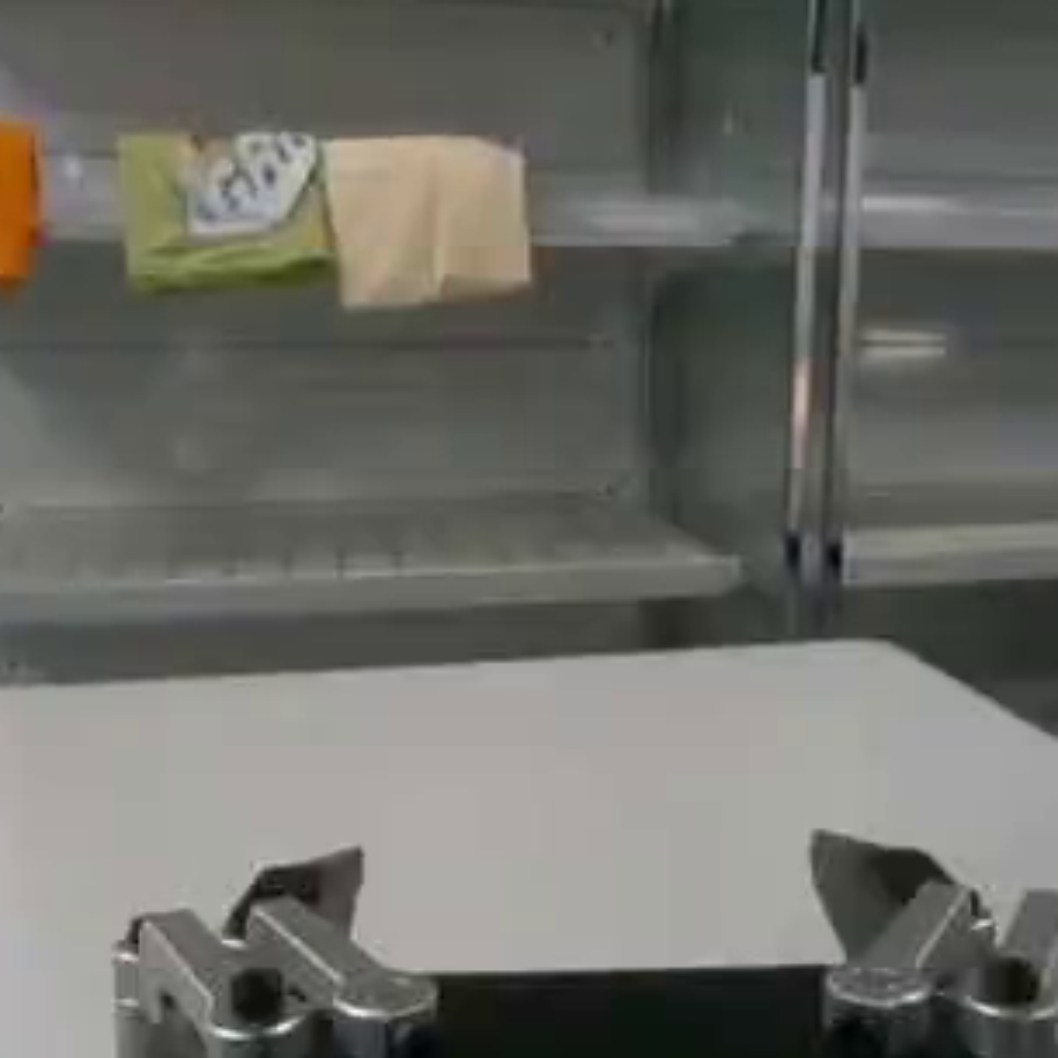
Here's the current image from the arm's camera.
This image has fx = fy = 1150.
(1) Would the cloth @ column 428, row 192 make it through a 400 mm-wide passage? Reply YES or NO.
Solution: YES
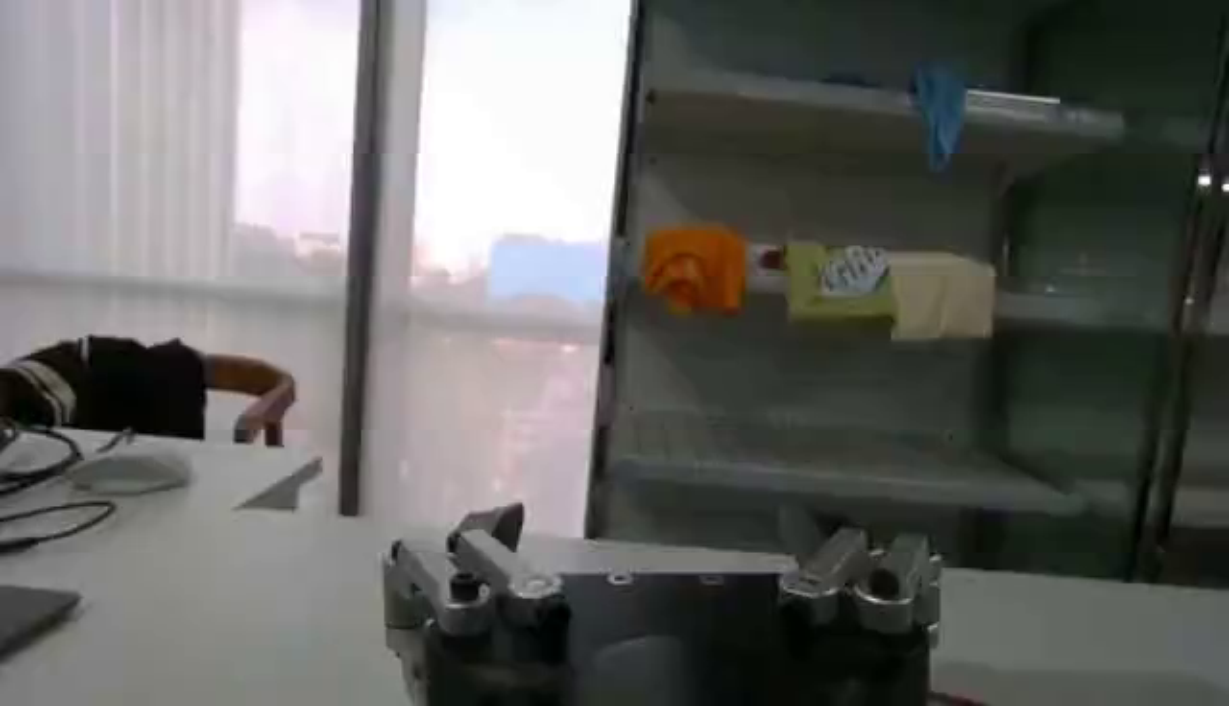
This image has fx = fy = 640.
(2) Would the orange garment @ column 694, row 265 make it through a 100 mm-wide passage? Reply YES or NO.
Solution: NO
